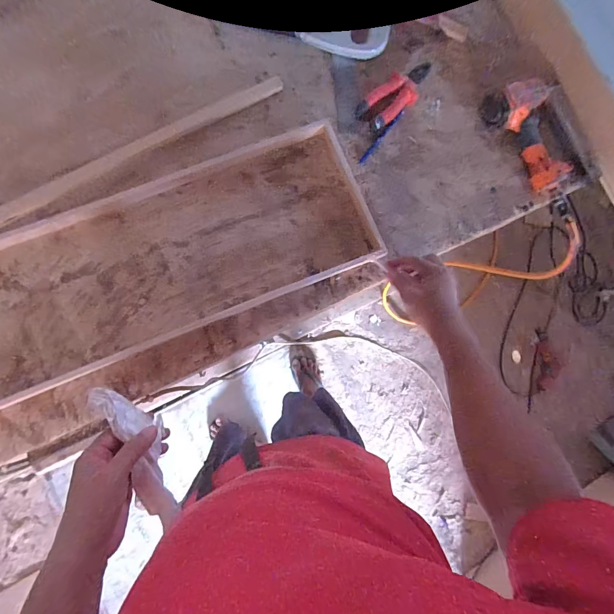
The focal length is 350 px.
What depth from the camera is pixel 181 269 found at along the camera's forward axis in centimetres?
54.4

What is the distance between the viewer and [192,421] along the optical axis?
1260 mm

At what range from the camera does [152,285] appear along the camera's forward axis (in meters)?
0.536

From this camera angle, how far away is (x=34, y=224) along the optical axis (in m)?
0.519

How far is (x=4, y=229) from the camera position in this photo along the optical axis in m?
0.507

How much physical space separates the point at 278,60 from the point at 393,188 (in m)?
0.296

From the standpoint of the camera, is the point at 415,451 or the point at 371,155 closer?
the point at 371,155

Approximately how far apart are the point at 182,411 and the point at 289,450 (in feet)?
2.907

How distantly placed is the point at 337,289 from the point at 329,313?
742mm

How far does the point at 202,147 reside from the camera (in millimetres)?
552

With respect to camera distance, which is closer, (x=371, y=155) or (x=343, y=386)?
(x=371, y=155)

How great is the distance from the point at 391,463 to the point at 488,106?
3.964 feet

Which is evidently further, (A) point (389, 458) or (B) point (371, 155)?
(A) point (389, 458)

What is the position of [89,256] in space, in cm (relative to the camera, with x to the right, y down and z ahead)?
(-33.6, -7.7, 53.4)

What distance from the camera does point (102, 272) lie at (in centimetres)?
53.6

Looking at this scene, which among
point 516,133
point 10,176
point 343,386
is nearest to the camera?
point 10,176

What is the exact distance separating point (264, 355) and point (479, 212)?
2.936ft

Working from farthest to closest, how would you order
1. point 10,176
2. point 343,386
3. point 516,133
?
point 343,386 > point 516,133 > point 10,176

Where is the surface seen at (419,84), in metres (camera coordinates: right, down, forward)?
(0.205, -0.405, 0.629)

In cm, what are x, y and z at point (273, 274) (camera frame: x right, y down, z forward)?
(-5.4, -5.2, 55.3)

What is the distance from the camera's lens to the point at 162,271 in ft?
1.776

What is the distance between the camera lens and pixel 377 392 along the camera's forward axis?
1.354 metres

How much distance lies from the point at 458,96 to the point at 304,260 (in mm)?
427
